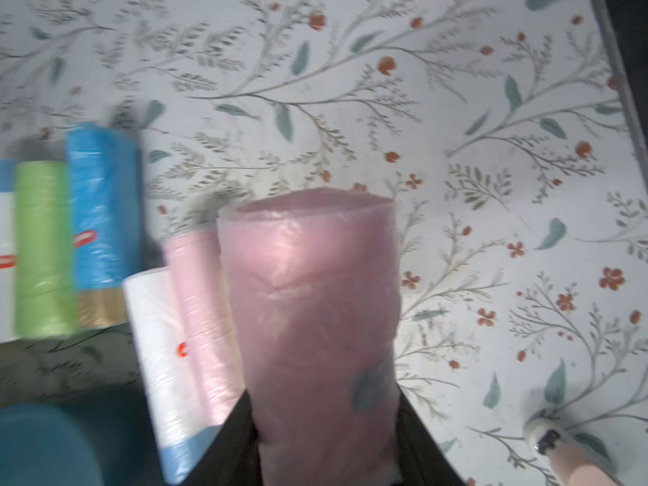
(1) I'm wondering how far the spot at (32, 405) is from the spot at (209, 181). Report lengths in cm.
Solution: Just about 19cm.
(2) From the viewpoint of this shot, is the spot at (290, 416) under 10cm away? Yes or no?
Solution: Yes
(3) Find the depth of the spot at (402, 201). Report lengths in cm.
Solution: About 23cm.
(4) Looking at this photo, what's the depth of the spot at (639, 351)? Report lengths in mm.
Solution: I'd say 196mm.
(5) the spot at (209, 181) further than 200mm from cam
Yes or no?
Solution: Yes
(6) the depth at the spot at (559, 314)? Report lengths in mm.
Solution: 205mm from the camera.
